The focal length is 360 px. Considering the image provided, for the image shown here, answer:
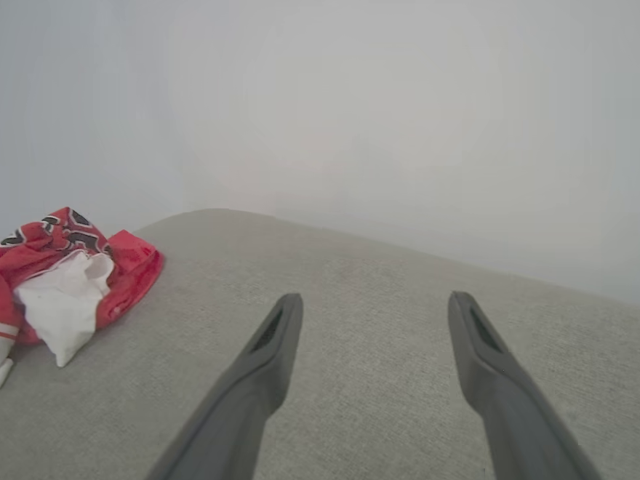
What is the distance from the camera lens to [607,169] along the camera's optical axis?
0.36 m

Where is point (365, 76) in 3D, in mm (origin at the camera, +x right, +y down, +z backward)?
(62, -224, -490)

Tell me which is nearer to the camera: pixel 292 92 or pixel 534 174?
pixel 534 174

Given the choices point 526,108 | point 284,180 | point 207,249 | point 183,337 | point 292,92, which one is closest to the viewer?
point 183,337

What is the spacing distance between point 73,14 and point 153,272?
0.72 m

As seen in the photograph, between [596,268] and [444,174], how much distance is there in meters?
0.23

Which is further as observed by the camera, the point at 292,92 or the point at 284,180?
the point at 284,180

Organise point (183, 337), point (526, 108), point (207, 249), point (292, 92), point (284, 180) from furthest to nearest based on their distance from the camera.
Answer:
point (284, 180), point (292, 92), point (207, 249), point (526, 108), point (183, 337)

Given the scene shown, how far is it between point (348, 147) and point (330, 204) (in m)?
0.12

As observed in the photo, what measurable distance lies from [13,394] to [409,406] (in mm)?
325

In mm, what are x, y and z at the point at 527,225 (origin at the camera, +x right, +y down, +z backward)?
(275, -19, -447)

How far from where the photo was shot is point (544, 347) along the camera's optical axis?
256mm

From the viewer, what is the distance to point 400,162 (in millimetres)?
520

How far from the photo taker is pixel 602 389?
0.22m

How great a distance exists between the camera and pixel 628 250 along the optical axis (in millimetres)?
386

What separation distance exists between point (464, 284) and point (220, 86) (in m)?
0.56

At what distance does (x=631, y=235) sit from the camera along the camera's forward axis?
1.235ft

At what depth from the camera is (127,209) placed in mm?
1065

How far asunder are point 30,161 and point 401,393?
94.0 cm

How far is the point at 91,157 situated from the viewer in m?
0.92

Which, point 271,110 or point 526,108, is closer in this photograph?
point 526,108

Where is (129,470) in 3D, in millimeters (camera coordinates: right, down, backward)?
(-119, 145, -238)

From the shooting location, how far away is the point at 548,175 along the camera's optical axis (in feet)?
1.33
